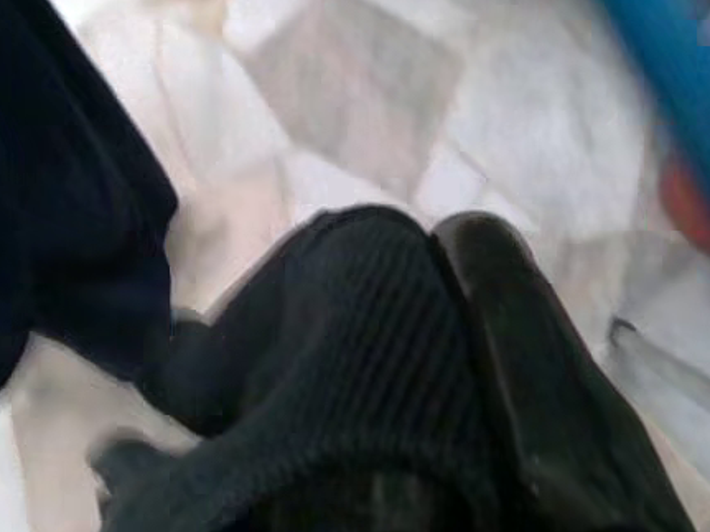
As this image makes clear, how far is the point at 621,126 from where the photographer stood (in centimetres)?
89.3

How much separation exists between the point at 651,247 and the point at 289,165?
0.450m

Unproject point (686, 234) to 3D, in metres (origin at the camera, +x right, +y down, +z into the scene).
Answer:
(0.403, -0.038, 0.833)

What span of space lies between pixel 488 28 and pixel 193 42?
15.63 inches

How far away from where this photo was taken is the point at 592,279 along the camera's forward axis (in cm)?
79.8

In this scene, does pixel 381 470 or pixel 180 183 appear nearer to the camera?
pixel 381 470

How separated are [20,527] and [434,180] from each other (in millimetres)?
590

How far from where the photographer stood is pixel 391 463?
74mm

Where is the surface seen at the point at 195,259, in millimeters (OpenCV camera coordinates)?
(-182, -8, 762)

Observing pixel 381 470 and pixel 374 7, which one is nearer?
pixel 381 470

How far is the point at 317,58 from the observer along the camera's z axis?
884 millimetres

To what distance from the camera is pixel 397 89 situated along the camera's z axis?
0.879 metres

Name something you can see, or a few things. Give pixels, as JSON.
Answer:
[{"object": "black garment", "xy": [345, 376]}]

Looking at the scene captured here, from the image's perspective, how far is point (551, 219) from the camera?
0.824 metres

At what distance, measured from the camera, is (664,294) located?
80.1cm

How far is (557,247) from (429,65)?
0.972 ft

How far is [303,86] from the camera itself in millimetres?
867

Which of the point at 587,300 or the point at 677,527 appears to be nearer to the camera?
the point at 677,527
